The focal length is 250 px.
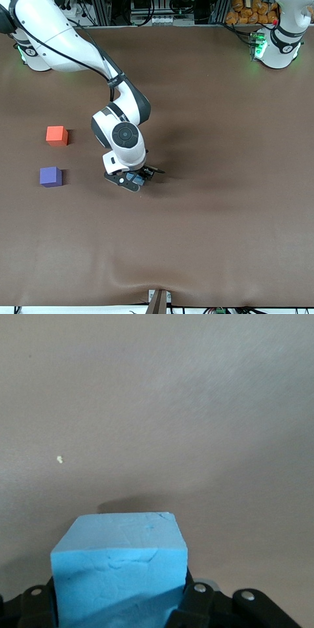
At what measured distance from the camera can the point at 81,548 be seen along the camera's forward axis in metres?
0.11

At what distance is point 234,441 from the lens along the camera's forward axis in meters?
0.18

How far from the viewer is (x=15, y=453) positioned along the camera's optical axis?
16.7cm

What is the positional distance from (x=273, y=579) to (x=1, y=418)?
0.23 m

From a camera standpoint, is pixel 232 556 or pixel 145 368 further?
pixel 232 556

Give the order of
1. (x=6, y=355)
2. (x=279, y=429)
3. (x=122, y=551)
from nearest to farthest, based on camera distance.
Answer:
1. (x=122, y=551)
2. (x=6, y=355)
3. (x=279, y=429)

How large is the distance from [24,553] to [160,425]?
134mm

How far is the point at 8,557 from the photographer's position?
0.18 metres

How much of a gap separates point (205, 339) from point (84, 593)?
168 mm

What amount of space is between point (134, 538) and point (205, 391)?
0.368 ft

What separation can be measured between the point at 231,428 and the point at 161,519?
0.08 metres

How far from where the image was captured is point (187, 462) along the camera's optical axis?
18.0cm

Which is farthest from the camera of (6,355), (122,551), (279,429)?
(279,429)

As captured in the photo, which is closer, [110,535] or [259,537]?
[110,535]

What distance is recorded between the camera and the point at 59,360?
0.16 meters

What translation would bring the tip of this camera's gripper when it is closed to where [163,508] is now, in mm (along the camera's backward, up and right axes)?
(-20, 33, 26)

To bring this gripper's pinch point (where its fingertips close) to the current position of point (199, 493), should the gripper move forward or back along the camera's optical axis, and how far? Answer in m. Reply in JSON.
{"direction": "forward", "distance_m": 0.021}

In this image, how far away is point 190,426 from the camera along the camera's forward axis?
0.18 meters

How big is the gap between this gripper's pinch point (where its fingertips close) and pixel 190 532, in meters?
0.05

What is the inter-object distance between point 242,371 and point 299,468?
0.08m

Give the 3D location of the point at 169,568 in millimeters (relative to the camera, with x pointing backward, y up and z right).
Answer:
(-109, -42, 5)

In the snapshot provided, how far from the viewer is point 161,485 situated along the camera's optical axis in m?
0.18

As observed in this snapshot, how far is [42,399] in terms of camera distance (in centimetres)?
16.5

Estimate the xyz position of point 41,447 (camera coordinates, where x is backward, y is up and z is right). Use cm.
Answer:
(-16.9, 1.6, -7.9)

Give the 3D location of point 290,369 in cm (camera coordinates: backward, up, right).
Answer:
(-17.8, 7.0, 9.1)

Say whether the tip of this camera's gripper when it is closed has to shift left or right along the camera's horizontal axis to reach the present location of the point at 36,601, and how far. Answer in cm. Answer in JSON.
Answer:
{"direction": "left", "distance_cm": 3.0}

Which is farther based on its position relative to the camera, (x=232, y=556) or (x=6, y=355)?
(x=232, y=556)
